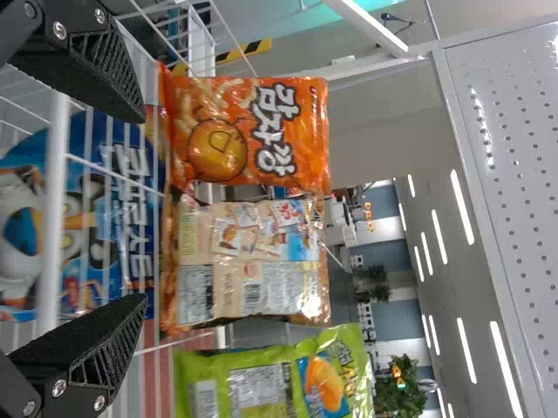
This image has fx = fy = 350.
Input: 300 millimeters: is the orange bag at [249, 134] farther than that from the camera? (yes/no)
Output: Yes
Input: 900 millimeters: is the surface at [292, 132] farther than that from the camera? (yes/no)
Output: No
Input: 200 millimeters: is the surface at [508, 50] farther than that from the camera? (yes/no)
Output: Yes
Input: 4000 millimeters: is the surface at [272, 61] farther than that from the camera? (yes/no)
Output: No
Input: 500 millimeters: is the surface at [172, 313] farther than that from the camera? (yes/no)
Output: No
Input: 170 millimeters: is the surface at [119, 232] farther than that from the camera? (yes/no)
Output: Yes
